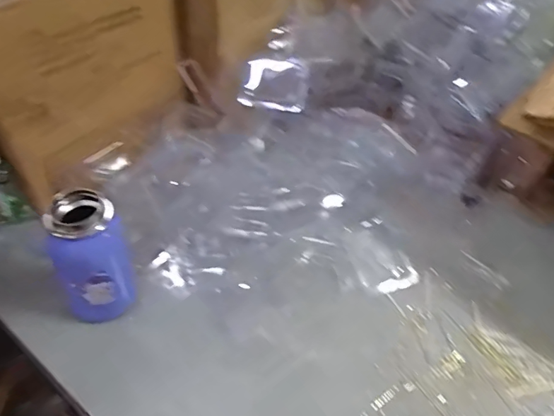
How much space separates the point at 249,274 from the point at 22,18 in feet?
1.203

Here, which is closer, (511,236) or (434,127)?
(511,236)

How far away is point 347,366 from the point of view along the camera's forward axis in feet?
1.601

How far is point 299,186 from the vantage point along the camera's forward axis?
2.250 ft

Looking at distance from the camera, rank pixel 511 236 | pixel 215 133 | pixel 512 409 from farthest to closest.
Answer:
pixel 215 133
pixel 511 236
pixel 512 409

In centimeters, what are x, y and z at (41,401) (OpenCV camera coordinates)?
(-37.2, 30.5, 74.0)

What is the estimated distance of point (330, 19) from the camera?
74.5 cm

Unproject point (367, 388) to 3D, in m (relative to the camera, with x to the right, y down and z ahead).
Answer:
(0.092, 0.183, 0.476)

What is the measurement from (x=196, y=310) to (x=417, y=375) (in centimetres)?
25.0

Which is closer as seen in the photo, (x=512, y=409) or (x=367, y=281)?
(x=512, y=409)

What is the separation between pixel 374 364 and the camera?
1.616 feet

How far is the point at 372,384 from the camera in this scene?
0.479m

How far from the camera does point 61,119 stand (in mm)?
599

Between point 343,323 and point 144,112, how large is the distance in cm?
41.5

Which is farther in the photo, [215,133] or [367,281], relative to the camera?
[215,133]

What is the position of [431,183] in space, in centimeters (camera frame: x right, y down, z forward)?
(23.0, -3.6, 69.7)

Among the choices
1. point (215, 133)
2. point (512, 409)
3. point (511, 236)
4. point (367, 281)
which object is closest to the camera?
point (512, 409)

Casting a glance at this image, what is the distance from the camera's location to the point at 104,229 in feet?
1.467

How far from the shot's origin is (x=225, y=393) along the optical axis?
0.473m

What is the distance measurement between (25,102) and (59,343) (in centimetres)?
29.1

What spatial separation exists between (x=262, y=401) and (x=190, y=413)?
71 mm

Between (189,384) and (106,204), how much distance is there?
20.2cm

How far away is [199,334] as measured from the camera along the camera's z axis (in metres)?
0.520
